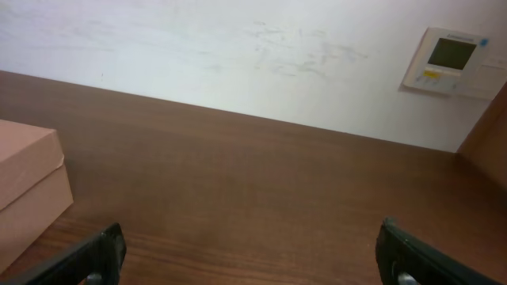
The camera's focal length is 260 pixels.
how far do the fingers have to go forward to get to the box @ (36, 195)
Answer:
The box @ (36, 195): 12.7cm.
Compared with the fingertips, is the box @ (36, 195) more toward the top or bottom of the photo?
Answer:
The box @ (36, 195) is closer to the top edge than the fingertips.
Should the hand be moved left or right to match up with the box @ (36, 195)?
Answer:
Left for the box @ (36, 195).
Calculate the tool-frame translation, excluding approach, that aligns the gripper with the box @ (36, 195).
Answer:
It's 20.6cm to the left and 7.6cm down.
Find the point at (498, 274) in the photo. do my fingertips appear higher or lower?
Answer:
The fingertips are higher in the photo.
